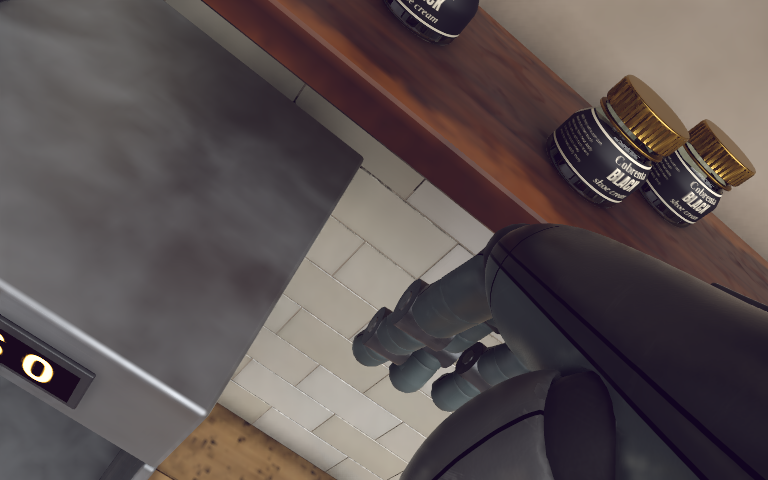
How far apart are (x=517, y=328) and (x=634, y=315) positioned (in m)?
0.03

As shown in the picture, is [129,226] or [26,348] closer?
[26,348]

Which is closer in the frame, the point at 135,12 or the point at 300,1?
the point at 300,1

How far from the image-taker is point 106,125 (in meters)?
0.34

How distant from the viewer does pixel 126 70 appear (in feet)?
1.24

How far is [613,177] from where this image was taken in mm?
320

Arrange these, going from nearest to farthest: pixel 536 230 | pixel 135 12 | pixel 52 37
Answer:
1. pixel 536 230
2. pixel 52 37
3. pixel 135 12

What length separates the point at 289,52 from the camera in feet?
0.88

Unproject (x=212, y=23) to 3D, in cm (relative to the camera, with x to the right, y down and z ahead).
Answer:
(-16.2, -20.5, 52.7)

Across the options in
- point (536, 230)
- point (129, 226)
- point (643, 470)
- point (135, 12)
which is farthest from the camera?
point (135, 12)

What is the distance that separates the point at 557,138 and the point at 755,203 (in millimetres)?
278

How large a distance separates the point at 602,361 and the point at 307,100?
501mm

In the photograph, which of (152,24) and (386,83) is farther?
(152,24)

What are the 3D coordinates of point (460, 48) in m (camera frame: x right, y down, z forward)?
(0.051, -0.126, 0.368)

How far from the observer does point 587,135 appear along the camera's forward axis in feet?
1.05

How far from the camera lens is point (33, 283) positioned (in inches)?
10.22

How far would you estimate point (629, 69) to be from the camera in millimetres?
460

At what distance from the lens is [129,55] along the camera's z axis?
1.275 ft

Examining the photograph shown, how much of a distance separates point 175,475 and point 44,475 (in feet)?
0.55

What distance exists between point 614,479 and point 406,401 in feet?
2.39

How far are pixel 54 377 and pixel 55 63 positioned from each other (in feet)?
0.64

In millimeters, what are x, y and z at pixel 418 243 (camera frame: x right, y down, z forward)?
(38, 4, 615)

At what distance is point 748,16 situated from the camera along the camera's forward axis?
418mm
